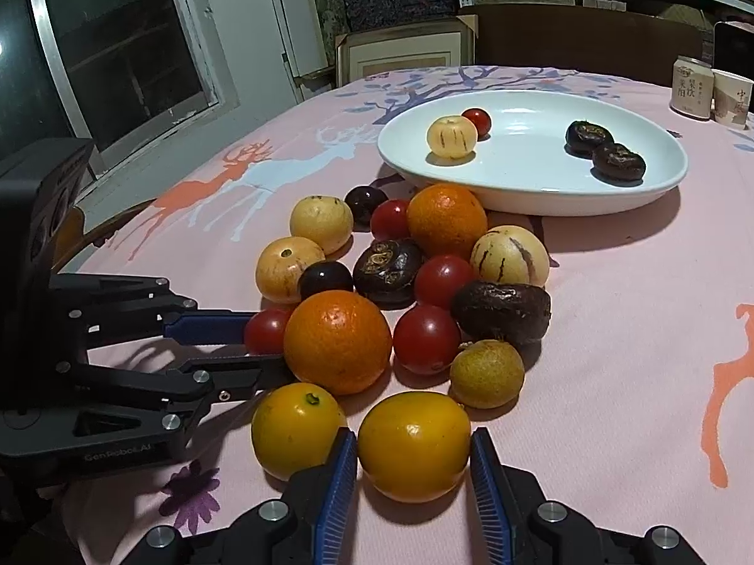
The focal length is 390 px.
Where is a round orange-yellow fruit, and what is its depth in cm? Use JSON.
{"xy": [336, 342], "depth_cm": 14.2}
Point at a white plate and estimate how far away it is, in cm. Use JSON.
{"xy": [522, 169], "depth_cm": 27.7}
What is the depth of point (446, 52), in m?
1.17
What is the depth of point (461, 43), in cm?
112.1
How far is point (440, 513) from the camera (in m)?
0.13
